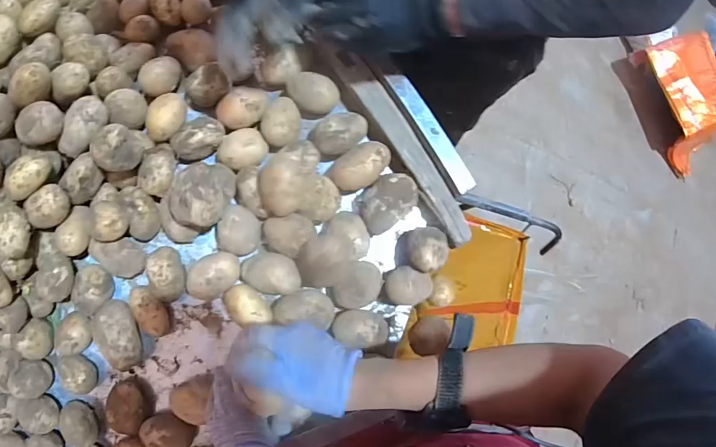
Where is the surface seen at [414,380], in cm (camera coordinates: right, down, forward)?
(4.8, 12.7, 33.2)

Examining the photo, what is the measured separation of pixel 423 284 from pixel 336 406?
0.669ft

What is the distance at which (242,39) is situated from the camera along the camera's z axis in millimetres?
366

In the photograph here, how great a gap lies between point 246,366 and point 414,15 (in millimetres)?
362

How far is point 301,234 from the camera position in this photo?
46.4 centimetres

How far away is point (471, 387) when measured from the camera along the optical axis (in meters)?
0.31

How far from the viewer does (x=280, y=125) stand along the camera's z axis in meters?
0.48

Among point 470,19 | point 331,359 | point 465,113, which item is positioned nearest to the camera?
point 331,359

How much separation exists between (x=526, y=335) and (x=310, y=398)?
4.079 ft

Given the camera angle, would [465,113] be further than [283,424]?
Yes

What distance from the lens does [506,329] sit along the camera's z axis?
584mm

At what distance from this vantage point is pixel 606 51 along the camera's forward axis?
69.47 inches

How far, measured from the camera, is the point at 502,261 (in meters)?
0.76

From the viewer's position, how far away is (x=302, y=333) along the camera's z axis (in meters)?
0.35

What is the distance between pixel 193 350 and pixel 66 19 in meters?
0.47

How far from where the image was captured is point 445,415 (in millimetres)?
324

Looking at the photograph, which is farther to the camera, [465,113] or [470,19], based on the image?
[465,113]

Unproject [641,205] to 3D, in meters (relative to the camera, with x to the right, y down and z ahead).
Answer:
(1.271, -0.126, 1.607)

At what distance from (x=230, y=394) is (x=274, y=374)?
6.7cm

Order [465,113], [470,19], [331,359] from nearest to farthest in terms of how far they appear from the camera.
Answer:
[331,359] → [470,19] → [465,113]

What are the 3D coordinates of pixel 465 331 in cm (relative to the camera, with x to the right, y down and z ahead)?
(9.9, 9.5, 36.7)

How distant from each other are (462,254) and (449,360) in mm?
472
